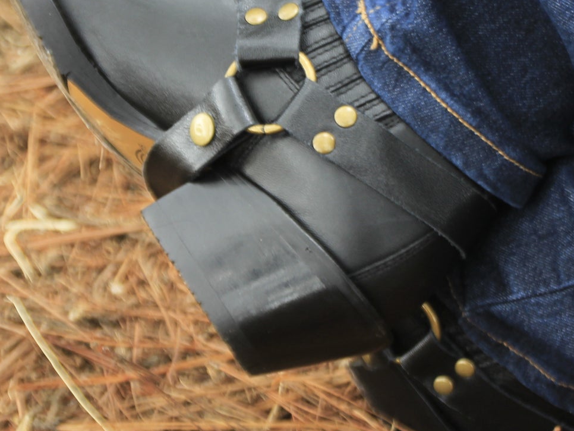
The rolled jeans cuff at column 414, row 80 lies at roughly 47 cm from the camera.
